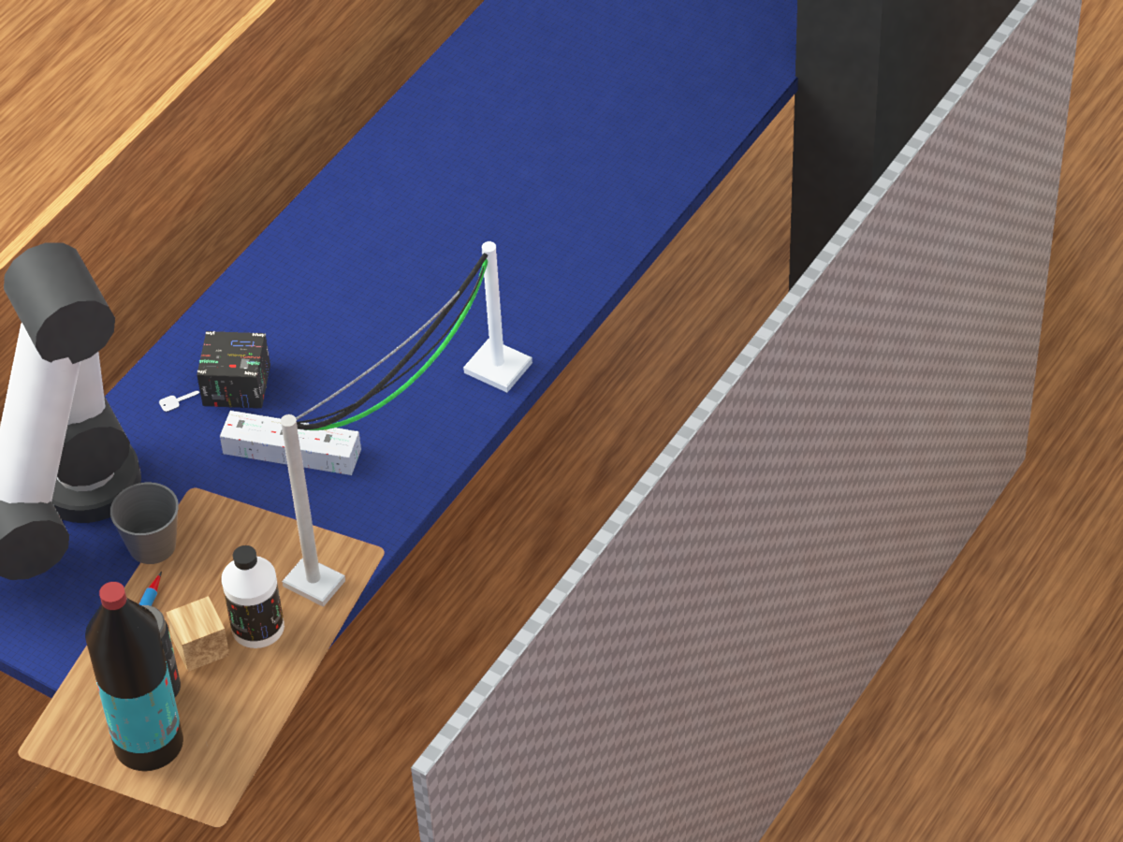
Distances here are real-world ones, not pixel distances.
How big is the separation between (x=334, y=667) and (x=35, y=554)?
3.777 ft

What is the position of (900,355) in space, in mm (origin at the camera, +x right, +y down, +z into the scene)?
(488, -95, 4365)

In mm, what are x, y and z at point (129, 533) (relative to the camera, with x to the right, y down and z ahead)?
(-562, 147, 3946)

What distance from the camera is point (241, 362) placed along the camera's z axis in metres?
4.152

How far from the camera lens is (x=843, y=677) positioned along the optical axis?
478.8 cm

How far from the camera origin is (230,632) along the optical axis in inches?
154.81

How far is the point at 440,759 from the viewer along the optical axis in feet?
11.340

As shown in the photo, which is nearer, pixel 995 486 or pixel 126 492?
pixel 126 492

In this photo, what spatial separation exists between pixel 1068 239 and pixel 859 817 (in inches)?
52.36

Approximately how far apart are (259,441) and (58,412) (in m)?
0.334

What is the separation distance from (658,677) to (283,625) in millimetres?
500

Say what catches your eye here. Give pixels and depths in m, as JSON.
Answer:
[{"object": "cup", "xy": [147, 521], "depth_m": 4.040}, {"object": "block", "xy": [197, 633], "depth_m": 3.861}]

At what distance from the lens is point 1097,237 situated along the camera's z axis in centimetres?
556.9

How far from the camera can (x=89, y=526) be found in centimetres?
405.8

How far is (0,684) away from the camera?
4634 mm

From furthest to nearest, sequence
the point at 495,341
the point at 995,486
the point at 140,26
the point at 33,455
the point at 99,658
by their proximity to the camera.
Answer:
the point at 140,26 > the point at 995,486 > the point at 495,341 > the point at 33,455 > the point at 99,658

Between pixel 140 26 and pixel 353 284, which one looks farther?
pixel 140 26

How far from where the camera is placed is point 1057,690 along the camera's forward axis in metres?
4.909
